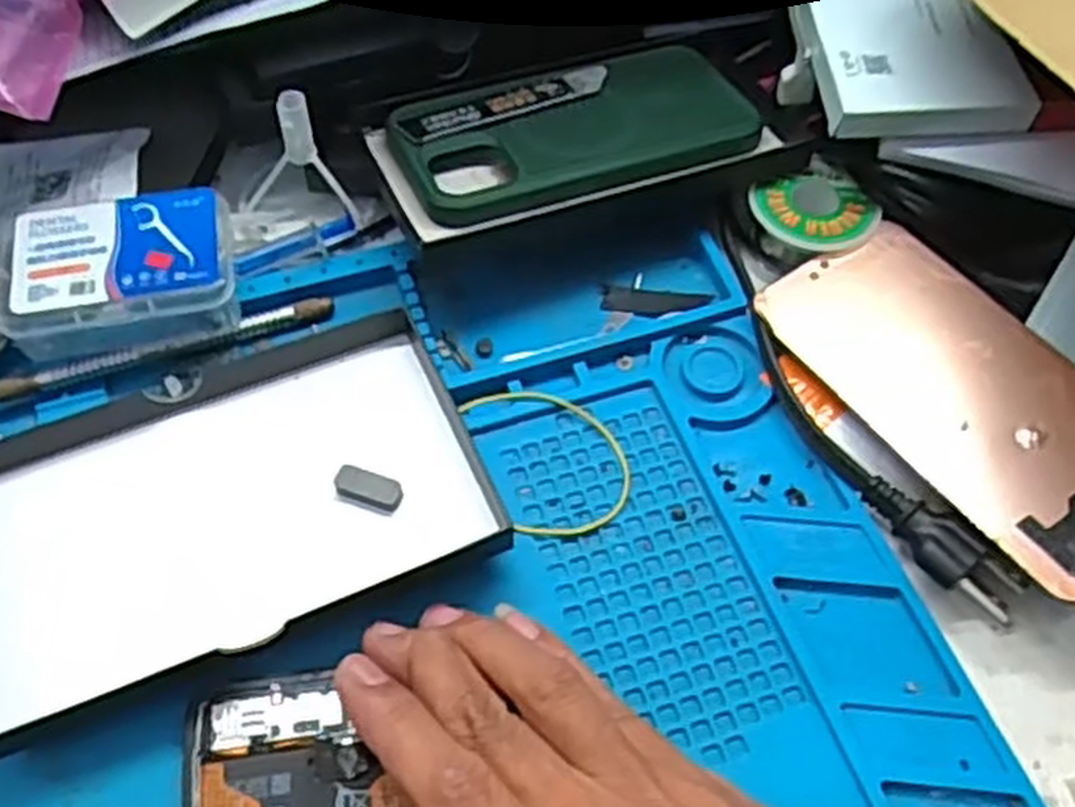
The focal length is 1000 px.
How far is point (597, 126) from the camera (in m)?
0.409
